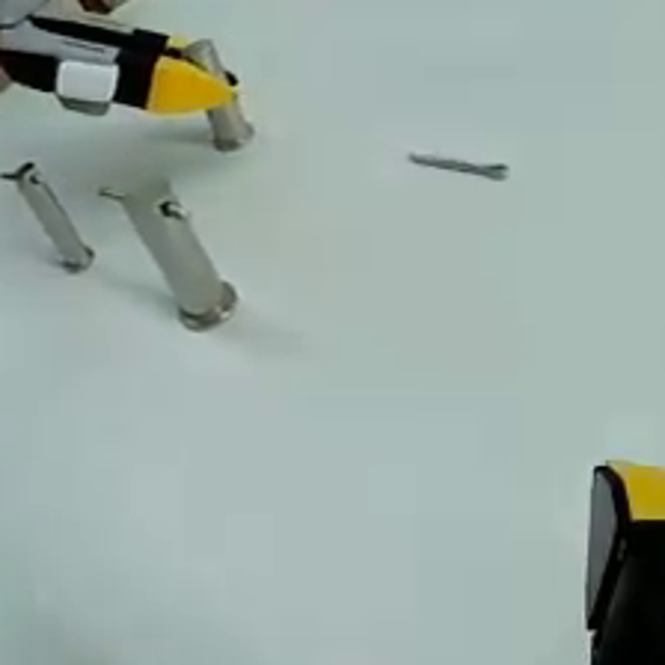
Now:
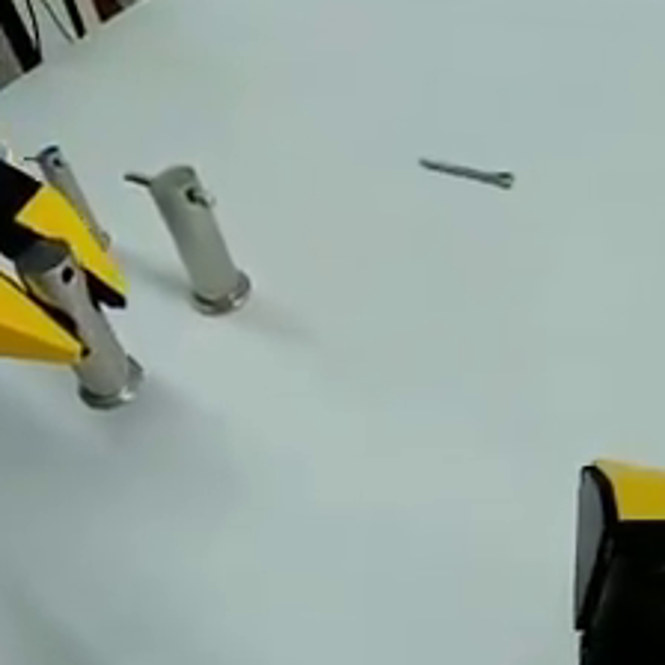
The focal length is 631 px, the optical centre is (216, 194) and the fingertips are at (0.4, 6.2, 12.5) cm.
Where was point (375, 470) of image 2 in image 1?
[373, 485]
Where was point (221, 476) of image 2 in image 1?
[216, 486]
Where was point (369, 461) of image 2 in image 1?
[366, 476]
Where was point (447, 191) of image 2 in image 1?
[438, 186]
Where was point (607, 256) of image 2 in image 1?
[606, 246]
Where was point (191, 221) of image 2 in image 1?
[169, 235]
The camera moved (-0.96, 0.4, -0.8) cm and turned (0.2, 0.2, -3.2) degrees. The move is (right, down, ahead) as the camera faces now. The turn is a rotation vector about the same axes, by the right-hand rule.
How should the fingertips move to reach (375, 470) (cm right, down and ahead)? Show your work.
Match in image 1: (373, 485)
Lens distortion: too large to triangulate
Depth by eye ~ 18.5 cm
Right of the camera ~ 5.1 cm
Down from the camera ~ 8.9 cm
Offset = (right, down, depth) - fingertips = (5.1, 8.9, 18.5) - (0.4, 6.2, 12.5) = (4.7, 2.7, 6.0) cm
If I closed now, would that point be between the fingertips? no
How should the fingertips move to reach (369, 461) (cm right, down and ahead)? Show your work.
Match in image 1: (366, 476)
Lens distortion: significant, but it mostly cancels in the depth
Corrected for the turn = (366, 476) rotated by (-0.2, -0.2, 3.2) degrees = (348, 486)
Parallax in y = 486 - 461 = 25 px
Pixels from centre = 486 - 194 = 292 px
Depth = (focal length * move down - pixels from centre * move ahead) / parallax = (631 * 0.4 - 292 * (-0.8)) / 25 = (252.4 - (-233.6)) / 25 = 486 / 25 = 19.4 cm
Right of the camera ~ 5.1 cm
Down from the camera ~ 9.0 cm
Offset = (right, down, depth) - fingertips = (5.1, 9.0, 19.4) - (0.4, 6.2, 12.5) = (4.7, 2.8, 6.9) cm
If I closed now, would that point be between the fingertips? no
